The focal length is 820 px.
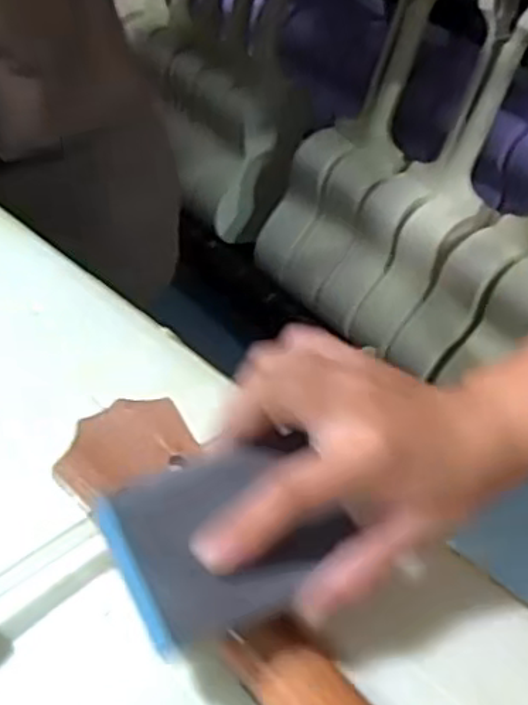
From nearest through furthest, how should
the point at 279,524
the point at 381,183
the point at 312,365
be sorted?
the point at 279,524
the point at 312,365
the point at 381,183

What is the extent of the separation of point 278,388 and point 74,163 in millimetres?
503

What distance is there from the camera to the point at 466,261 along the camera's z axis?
1.169 m

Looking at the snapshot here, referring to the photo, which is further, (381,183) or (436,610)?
(381,183)

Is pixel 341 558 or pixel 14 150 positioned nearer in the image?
pixel 341 558

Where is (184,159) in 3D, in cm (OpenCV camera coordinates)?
(-13.7, -32.4, 141.6)

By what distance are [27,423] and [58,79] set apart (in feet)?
1.381

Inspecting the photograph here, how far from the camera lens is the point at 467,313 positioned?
1.153 metres

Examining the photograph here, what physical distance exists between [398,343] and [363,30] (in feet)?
2.777

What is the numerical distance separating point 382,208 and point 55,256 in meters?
0.800

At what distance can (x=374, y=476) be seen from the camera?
32.9 centimetres

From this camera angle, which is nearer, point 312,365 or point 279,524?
point 279,524

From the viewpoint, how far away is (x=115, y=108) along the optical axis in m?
0.785

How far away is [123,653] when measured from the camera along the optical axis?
341mm

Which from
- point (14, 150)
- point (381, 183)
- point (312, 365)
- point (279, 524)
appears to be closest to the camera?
point (279, 524)

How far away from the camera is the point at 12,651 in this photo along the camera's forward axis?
337 millimetres

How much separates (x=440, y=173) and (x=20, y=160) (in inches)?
25.73

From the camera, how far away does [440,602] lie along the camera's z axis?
38.0cm

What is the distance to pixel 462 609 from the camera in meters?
0.380

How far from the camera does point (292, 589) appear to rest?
328 mm

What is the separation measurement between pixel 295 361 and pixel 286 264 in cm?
102.8

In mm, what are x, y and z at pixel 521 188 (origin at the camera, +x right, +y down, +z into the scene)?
(406, -256, 1396)

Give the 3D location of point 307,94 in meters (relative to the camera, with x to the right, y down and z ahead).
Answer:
(0.069, -0.434, 1.454)
